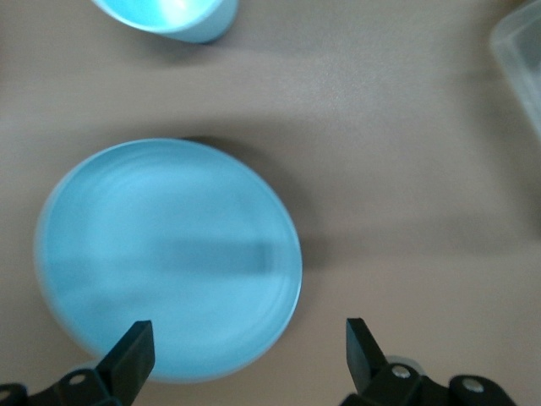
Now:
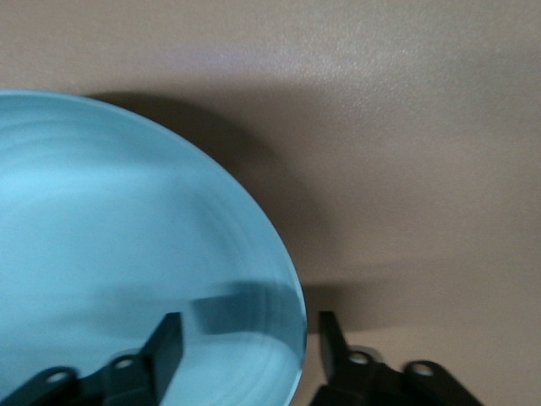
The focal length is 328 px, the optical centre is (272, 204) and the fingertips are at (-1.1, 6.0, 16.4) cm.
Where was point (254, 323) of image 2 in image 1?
[271, 263]
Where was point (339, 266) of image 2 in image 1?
[322, 227]
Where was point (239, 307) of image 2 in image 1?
[263, 252]
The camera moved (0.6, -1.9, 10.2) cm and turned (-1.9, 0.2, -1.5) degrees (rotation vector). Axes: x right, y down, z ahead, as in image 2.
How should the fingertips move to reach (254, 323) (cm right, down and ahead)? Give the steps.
Match in image 1: (271, 263)
Lens distortion: small
With the camera's turn undone = (271, 263) rotated by (1.9, -0.2, 1.5) degrees = (268, 252)
Shift in y = 252 - 323 = -71 px
Pixels from centre = 252 - 204 = 48 px
Depth = (focal length × move down - pixels from centre × move ahead) / shift = (328 × (-1.9) - 48 × 10.2) / (-71) = (-623.2 - 489.6) / (-71) = -1112.8 / (-71) = 15.7 cm
Right of the camera = (x - centre x) × depth / focal length = (254 - 272) × 15.7 / 328 = -0.9 cm
Down from the camera = (y - centre y) × depth / focal length = (323 - 204) × 15.7 / 328 = 5.7 cm
Offset = (right, down, depth) - fingertips = (-0.9, 5.7, 15.7) - (-1.1, 6.0, 16.4) = (0.2, -0.3, -0.7) cm
Would the fingertips close on that exact spot? yes
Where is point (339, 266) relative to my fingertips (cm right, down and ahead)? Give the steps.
Match in image 1: (322, 227)
Lens distortion: small
With the camera's turn undone = (322, 227) rotated by (1.9, -0.2, 1.5) degrees = (320, 217)
Shift in y = 217 - 266 = -49 px
Pixels from centre = 217 - 204 = 13 px
Depth = (focal length × move down - pixels from centre × move ahead) / shift = (328 × (-1.9) - 13 × 10.2) / (-49) = (-623.2 - 132.6) / (-49) = -755.8 / (-49) = 15.4 cm
Right of the camera = (x - centre x) × depth / focal length = (339 - 272) × 15.4 / 328 = 3.1 cm
Down from the camera = (y - centre y) × depth / focal length = (266 - 204) × 15.4 / 328 = 2.9 cm
Offset = (right, down, depth) - fingertips = (3.1, 2.9, 15.4) - (-1.1, 6.0, 16.4) = (4.2, -3.1, -1.0) cm
Would the fingertips close on that exact spot? no
